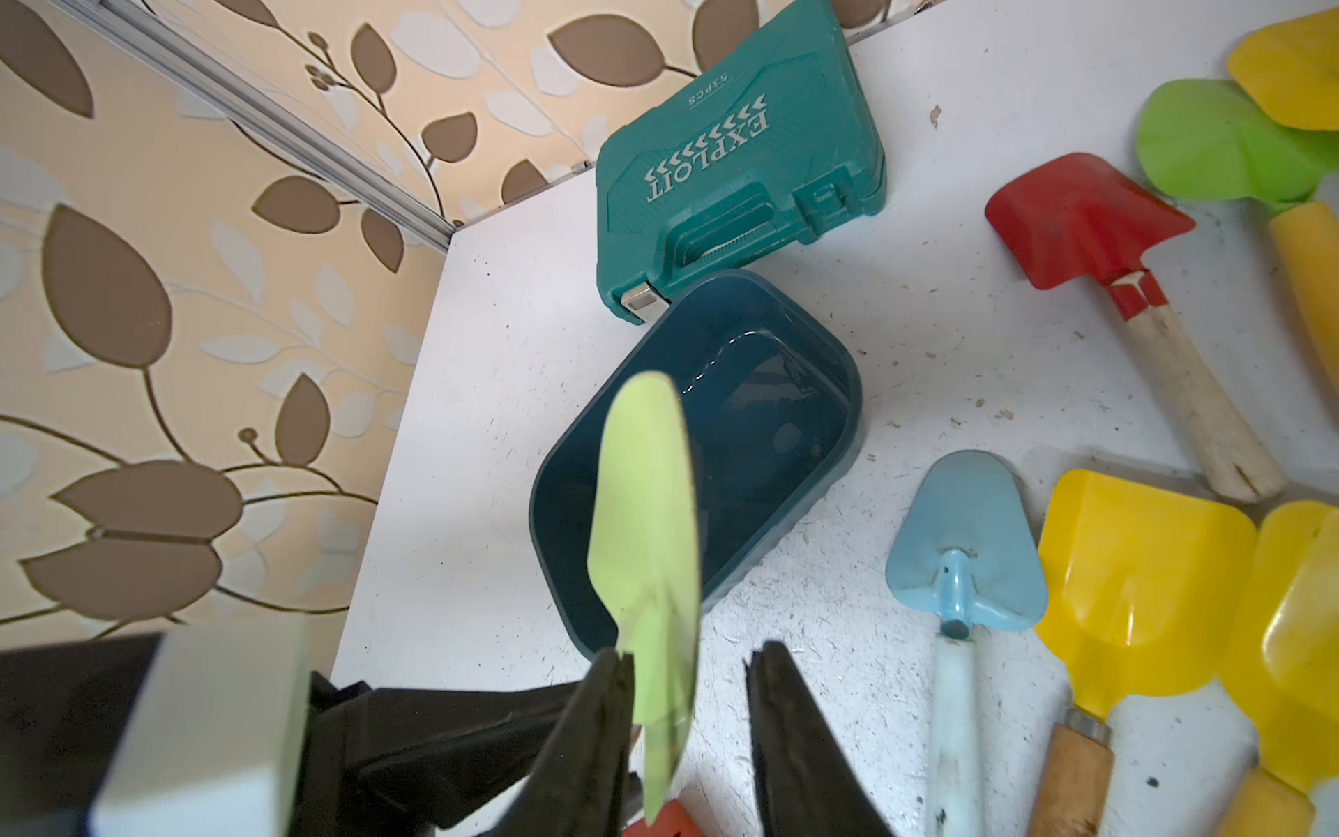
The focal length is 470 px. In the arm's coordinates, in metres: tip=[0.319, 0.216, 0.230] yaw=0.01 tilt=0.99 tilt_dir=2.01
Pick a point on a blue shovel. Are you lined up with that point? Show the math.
Blue shovel: pixel (964, 565)
Spot straight below the gripper: (682, 676)
Error right in the image ~ 0.046 m
Error up in the image ~ 0.035 m
Image right, in the arm's axes = (cos(yaw), sin(yaw)) = (cos(0.01), sin(0.01)) = (1.000, 0.010)
Image up, in the arm's axes = (-sin(yaw), cos(yaw)) = (-0.010, 1.000)
Move = error right * image right + error up * image up = 0.046 * (1.000, 0.010) + 0.035 * (-0.010, 1.000) = (0.046, 0.035) m
Target = tip + move = (0.319, 0.216) + (0.046, 0.035) = (0.365, 0.251) m
Length of the move = sqrt(0.046**2 + 0.035**2) = 0.058 m
Lined up (within 0.02 m)? 0.058 >= 0.02, so no
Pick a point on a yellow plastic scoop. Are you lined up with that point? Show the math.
Yellow plastic scoop: pixel (1146, 553)
Spot straight below the gripper: (682, 676)
Error right in the image ~ 0.118 m
Error up in the image ~ 0.038 m
Image right, in the arm's axes = (cos(yaw), sin(yaw)) = (cos(0.01), sin(0.01)) = (1.000, 0.010)
Image up, in the arm's axes = (-sin(yaw), cos(yaw)) = (-0.010, 1.000)
Move = error right * image right + error up * image up = 0.118 * (1.000, 0.010) + 0.038 * (-0.010, 1.000) = (0.118, 0.039) m
Target = tip + move = (0.319, 0.216) + (0.118, 0.039) = (0.437, 0.255) m
Length of the move = sqrt(0.118**2 + 0.039**2) = 0.124 m
Lined up (within 0.02 m)? 0.124 >= 0.02, so no
